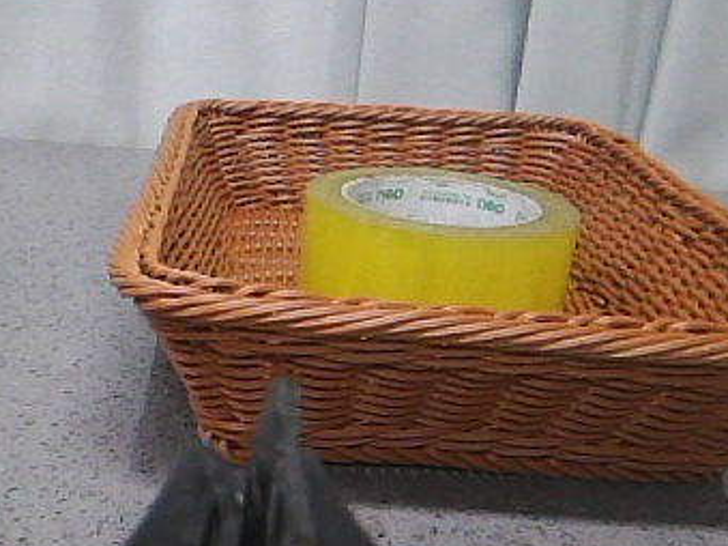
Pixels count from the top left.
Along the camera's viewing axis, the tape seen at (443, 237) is 38.5 cm out.
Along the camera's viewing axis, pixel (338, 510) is 9.9 cm out.
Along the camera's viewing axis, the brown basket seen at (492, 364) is 30.9 cm out.
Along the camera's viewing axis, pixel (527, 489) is 34.6 cm out.
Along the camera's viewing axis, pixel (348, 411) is 32.6 cm out.
